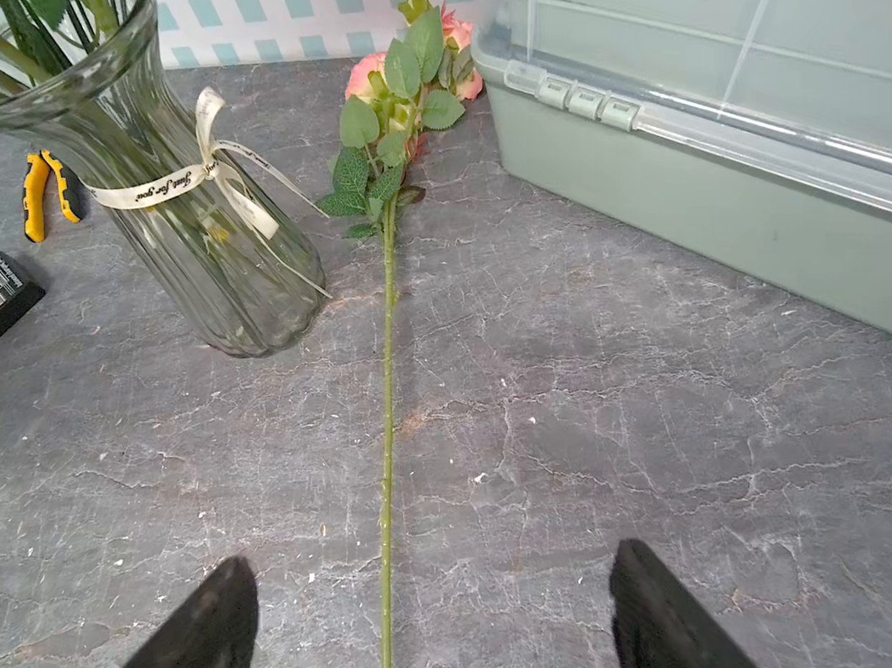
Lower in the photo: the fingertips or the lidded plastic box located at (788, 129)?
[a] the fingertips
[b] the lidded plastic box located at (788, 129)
a
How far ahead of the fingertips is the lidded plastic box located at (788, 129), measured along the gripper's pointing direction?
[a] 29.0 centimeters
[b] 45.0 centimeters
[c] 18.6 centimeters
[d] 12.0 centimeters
c
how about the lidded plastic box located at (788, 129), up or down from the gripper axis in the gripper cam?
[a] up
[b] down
a
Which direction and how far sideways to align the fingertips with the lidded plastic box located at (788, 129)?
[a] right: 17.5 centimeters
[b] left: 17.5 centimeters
a
